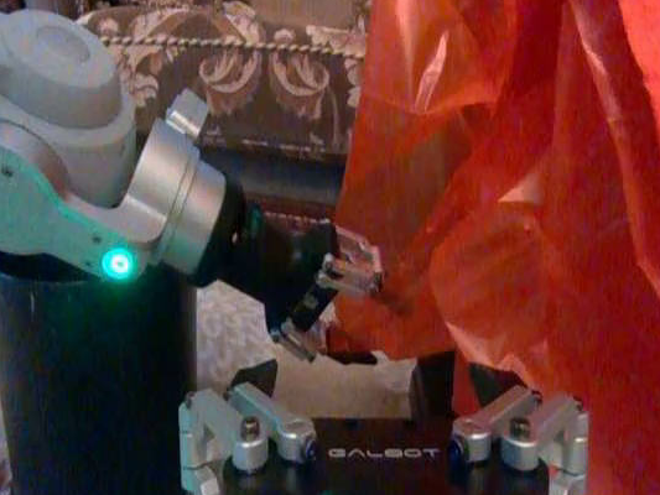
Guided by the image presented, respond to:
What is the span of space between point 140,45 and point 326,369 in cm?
65.8

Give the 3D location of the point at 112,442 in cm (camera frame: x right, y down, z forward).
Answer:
(-24.5, 16.5, 46.5)

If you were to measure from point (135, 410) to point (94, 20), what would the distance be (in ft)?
2.406

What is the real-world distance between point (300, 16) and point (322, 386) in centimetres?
129.1

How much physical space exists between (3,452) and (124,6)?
28.95 inches

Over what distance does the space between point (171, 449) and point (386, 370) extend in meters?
0.432

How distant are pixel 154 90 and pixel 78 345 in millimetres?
595

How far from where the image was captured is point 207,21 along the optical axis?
0.911m

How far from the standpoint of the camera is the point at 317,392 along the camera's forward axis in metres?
0.745

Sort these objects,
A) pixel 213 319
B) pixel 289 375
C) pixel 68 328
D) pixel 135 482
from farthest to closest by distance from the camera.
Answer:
pixel 213 319 > pixel 289 375 > pixel 135 482 > pixel 68 328

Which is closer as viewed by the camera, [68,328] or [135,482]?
[68,328]

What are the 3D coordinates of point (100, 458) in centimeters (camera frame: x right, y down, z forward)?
(-25.7, 17.8, 46.4)

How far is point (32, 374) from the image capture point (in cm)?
42.5

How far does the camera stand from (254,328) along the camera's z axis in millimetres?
887

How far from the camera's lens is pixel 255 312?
93.2 cm

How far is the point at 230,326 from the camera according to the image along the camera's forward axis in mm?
884

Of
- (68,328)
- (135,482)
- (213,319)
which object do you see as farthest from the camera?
(213,319)

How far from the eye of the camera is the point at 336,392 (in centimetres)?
74.9

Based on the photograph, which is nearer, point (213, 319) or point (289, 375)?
point (289, 375)

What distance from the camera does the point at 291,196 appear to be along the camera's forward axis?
3.414 ft

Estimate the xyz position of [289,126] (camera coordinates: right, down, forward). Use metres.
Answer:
(-0.089, -0.201, 0.898)

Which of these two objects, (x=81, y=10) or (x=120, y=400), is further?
(x=81, y=10)

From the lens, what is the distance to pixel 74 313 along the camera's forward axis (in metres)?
0.409
